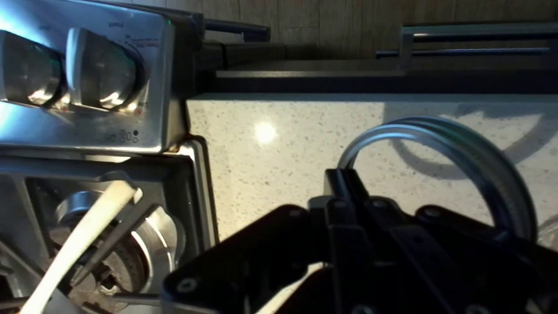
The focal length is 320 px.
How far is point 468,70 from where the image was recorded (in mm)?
238

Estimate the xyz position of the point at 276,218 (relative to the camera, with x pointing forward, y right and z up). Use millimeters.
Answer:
(116, -2, -22)

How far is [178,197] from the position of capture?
10.01 inches

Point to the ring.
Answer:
[474, 153]

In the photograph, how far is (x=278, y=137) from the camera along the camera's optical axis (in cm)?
25.2

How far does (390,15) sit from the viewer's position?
106.1 cm

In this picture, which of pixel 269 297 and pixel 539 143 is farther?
pixel 539 143

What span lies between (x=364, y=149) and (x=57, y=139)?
0.812 feet

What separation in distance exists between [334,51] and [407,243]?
1.113 m

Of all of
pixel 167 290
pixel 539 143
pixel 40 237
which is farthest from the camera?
pixel 40 237

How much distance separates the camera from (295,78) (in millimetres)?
272

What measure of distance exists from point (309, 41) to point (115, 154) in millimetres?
989

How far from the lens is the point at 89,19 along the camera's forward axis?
0.845 feet

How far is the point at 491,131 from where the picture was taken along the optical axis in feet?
0.710

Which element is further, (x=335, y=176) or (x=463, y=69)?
(x=463, y=69)

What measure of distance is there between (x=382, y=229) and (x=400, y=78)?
174 mm

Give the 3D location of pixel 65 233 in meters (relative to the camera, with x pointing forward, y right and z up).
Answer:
(0.300, -0.203, -0.070)

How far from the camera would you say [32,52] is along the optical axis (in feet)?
0.817
